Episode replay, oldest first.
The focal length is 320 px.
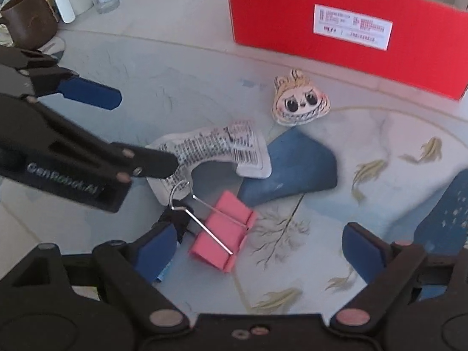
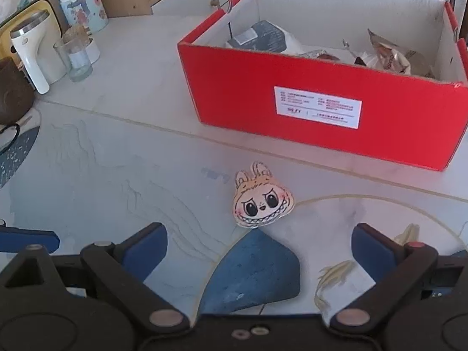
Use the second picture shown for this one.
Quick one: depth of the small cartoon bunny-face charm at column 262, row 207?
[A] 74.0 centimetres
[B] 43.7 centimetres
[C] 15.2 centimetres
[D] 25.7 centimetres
D
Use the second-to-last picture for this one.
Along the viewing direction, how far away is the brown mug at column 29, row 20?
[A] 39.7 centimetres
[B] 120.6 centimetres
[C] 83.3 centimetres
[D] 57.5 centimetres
A
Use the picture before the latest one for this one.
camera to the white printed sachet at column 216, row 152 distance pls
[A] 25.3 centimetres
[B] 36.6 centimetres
A
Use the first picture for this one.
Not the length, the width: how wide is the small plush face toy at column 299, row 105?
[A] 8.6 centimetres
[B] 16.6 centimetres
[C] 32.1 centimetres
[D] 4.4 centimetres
D
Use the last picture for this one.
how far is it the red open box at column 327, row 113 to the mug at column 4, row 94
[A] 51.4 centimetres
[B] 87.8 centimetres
A
